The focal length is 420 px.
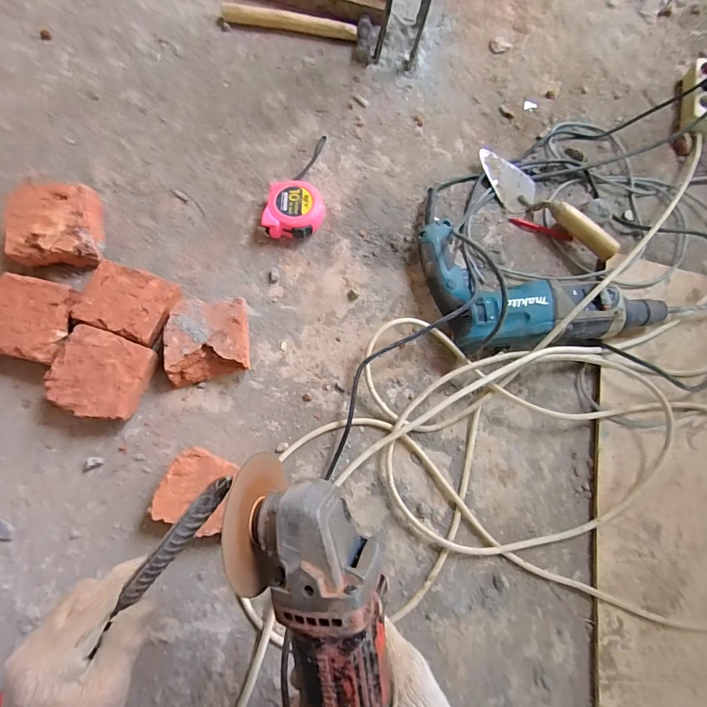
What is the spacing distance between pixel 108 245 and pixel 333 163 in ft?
1.189

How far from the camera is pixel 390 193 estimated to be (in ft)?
2.268

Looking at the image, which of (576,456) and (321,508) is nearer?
(321,508)

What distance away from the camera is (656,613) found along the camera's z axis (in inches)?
22.28

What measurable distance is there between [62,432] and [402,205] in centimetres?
58.6

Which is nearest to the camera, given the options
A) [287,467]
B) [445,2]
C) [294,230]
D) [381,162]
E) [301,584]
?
[301,584]

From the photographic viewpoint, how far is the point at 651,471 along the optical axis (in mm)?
597

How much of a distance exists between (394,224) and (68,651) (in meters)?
0.624

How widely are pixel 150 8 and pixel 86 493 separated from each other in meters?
0.751

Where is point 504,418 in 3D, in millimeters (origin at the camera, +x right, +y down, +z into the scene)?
(224, 96, 627)

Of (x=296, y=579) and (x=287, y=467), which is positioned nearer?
(x=296, y=579)

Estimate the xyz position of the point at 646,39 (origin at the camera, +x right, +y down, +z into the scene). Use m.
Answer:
(0.554, -0.594, 0.800)

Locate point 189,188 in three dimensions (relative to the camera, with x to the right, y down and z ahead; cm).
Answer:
(-25.1, -25.2, 64.8)

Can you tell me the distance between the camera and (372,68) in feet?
2.400

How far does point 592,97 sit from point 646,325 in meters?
0.440

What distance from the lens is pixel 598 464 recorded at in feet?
1.997

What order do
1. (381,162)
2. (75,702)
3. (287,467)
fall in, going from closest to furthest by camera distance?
(75,702) → (287,467) → (381,162)

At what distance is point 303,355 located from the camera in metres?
0.619

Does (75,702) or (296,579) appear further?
(75,702)

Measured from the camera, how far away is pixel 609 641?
1.791 ft

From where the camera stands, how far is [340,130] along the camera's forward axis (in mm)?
702

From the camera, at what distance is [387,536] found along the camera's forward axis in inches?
22.15

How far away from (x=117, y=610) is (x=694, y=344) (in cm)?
81.1
